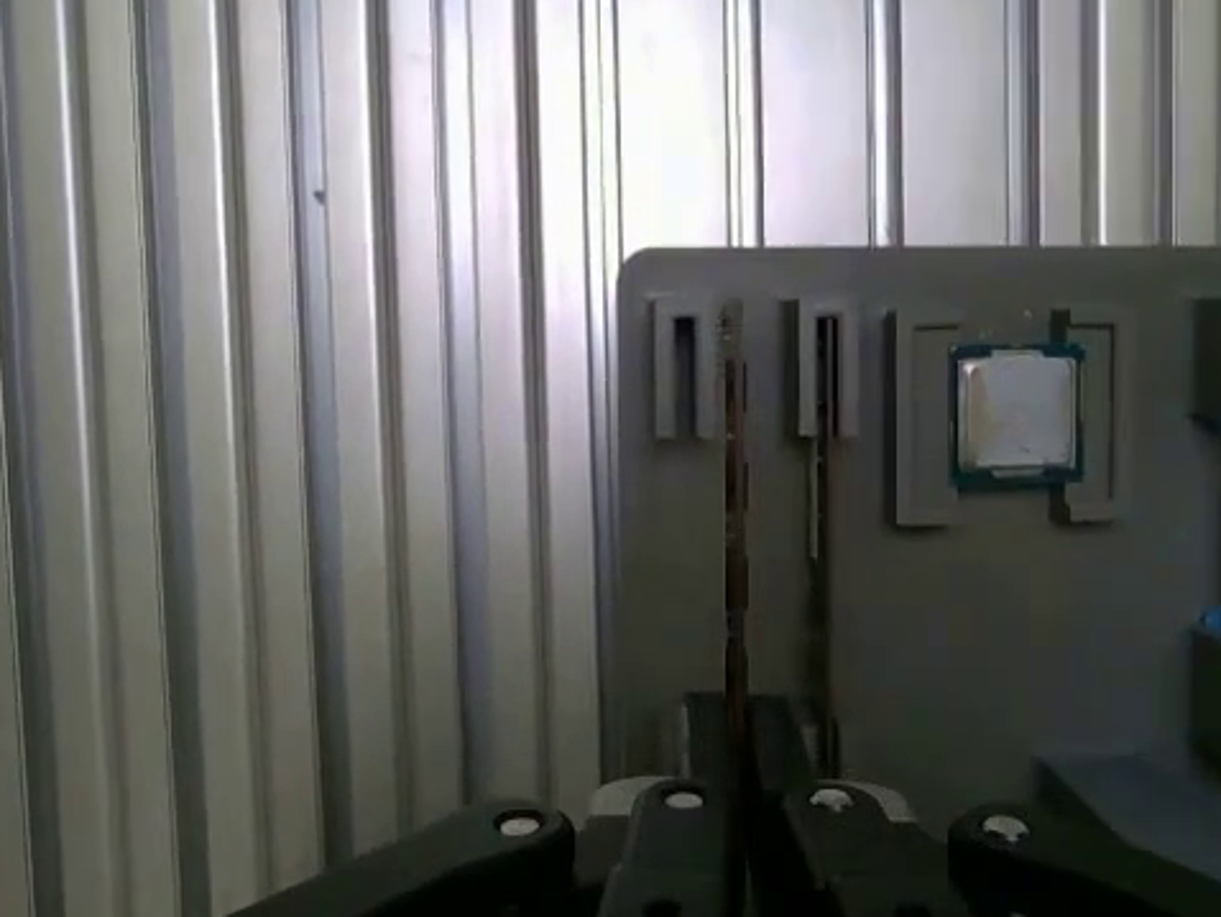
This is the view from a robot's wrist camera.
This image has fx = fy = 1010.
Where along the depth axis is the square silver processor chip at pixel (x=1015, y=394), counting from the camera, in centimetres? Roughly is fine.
26 centimetres
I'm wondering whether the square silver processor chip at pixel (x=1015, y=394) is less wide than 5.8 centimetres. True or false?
true
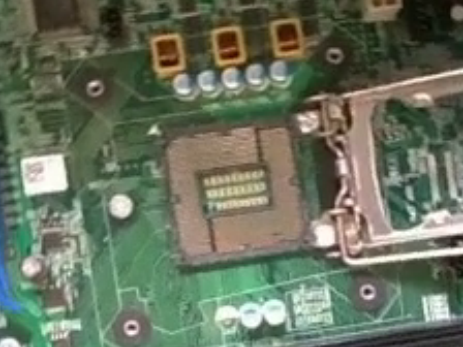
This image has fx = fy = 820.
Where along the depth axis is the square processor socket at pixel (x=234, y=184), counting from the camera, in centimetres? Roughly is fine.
25 centimetres
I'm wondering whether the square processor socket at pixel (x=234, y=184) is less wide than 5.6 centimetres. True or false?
true
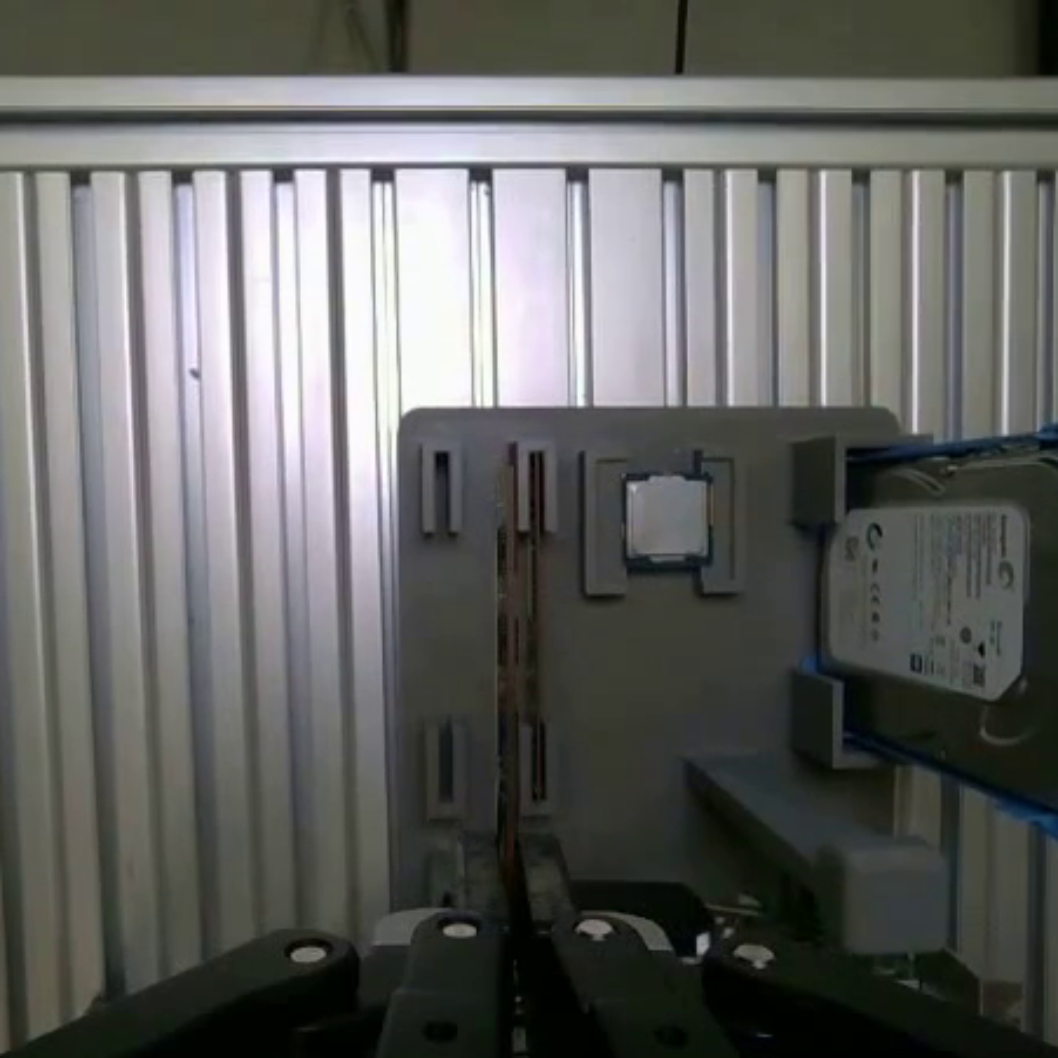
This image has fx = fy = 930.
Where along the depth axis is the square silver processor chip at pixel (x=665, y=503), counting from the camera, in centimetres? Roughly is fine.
36 centimetres
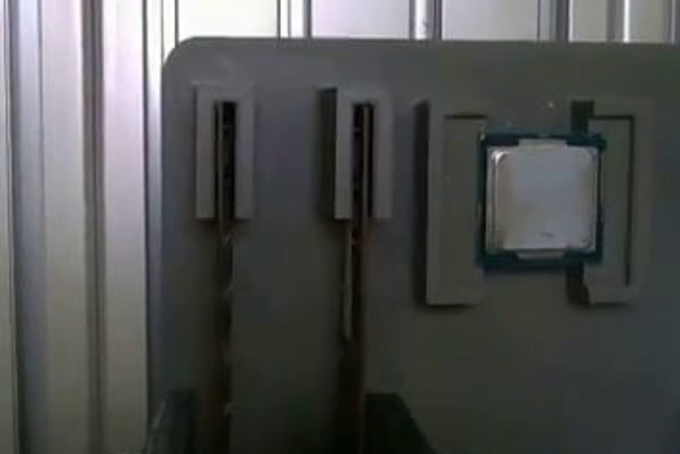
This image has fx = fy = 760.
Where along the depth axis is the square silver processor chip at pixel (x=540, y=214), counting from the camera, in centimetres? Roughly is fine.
21 centimetres
